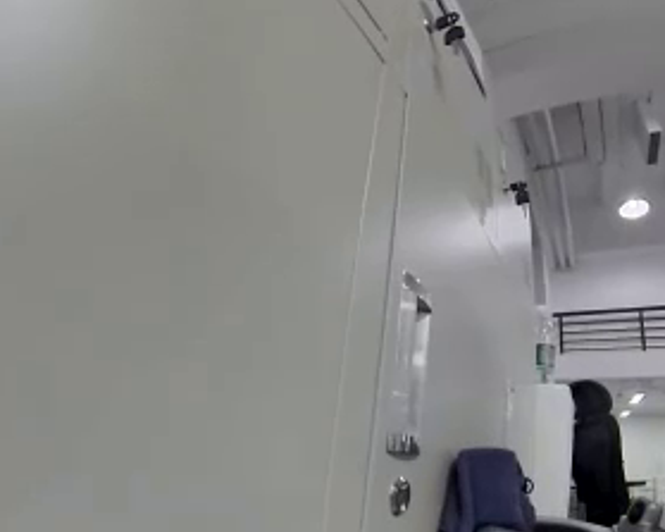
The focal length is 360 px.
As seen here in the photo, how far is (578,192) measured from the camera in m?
4.818

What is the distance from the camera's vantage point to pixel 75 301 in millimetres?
79

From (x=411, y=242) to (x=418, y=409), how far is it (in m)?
0.108

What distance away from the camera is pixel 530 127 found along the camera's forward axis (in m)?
4.221

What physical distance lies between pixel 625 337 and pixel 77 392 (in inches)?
274.38

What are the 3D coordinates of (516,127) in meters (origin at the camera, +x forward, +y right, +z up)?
(4.265, 2.238, 1.831)

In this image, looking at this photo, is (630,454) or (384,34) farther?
(630,454)

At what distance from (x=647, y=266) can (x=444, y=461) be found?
7212 mm

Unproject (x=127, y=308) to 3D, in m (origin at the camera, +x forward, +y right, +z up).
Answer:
(0.089, -0.054, -0.009)

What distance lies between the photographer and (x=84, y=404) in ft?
0.244

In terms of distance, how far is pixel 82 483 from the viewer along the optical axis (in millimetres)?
67

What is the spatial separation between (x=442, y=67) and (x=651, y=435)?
765.5 cm

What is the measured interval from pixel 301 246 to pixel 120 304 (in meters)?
0.076

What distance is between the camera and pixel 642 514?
15.2 centimetres

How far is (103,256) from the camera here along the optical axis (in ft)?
0.288

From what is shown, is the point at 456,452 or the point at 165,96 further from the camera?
the point at 456,452

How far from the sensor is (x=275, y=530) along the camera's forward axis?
10.5cm

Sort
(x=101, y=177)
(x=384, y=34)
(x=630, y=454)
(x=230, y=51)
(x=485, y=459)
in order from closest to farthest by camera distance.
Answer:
(x=101, y=177) → (x=230, y=51) → (x=485, y=459) → (x=384, y=34) → (x=630, y=454)

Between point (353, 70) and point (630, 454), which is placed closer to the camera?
point (353, 70)

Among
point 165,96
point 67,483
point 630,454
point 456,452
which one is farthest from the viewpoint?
point 630,454

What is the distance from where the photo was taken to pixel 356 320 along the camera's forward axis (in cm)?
17.0

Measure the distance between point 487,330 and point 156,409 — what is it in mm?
344

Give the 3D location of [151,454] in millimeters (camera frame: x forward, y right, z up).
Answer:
(83, -50, -48)
